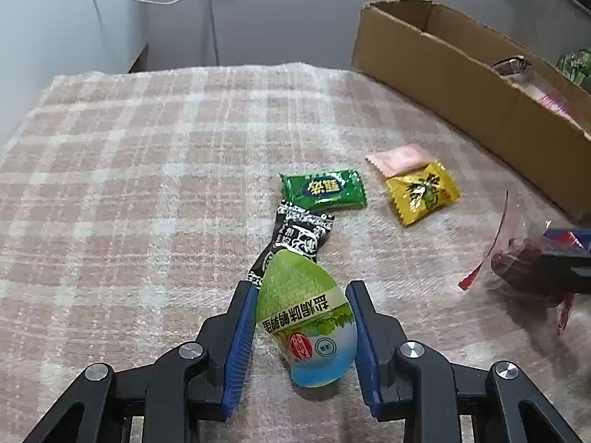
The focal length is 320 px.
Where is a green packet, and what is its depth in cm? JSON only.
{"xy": [323, 191], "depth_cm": 16.9}
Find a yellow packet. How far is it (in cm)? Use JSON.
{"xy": [421, 191], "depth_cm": 17.3}
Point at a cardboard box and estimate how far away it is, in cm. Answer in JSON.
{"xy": [427, 50], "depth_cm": 21.1}
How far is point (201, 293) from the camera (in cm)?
13.0
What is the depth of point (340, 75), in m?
0.27
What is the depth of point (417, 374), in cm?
6.9
